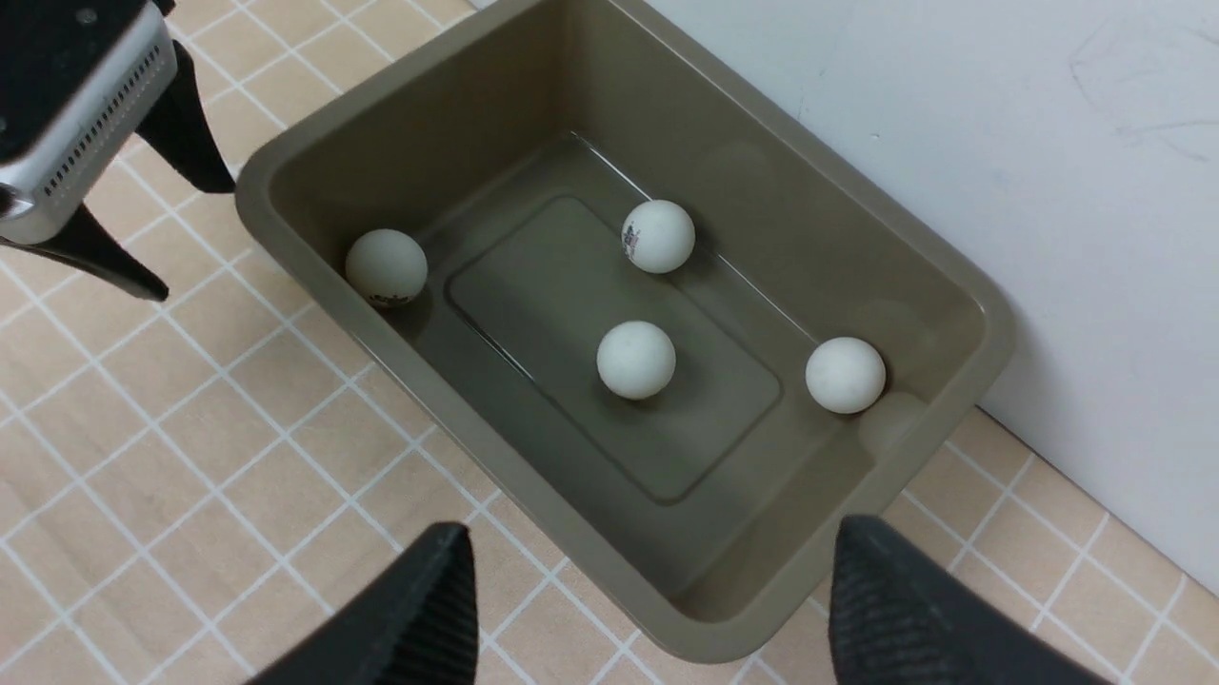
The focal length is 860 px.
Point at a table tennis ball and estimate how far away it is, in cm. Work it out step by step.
Pixel: (636, 355)
Edges: (601, 377), (670, 342)
Size in the image = √((670 − 601)² + (377 − 342)²) = 77 px
Actual size ≈ 4.0 cm
Depth = focal length × actual size / size in the image = 860 × 4.0 / 77 = 44.7 cm
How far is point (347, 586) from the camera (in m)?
0.400
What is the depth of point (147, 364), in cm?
43.5
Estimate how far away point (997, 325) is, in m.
0.396
